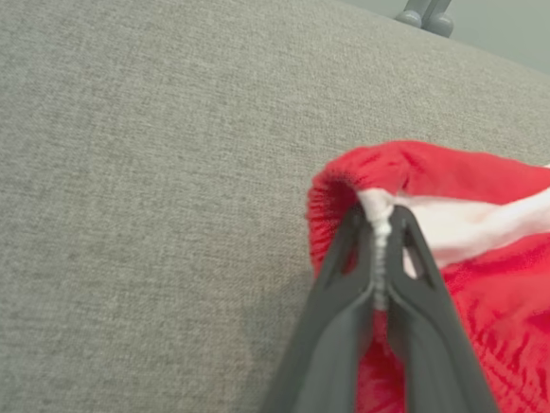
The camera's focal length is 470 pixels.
(1) From the camera's point of view, is point 350,315 or point 27,360 farther away?
Solution: Looks like point 27,360.
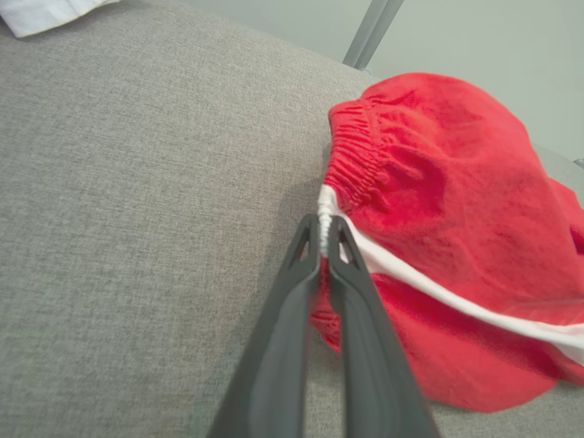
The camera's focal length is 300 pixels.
(2) From the camera's point of view, is point 101,309 or point 227,132 farther away?
Solution: Looks like point 227,132.
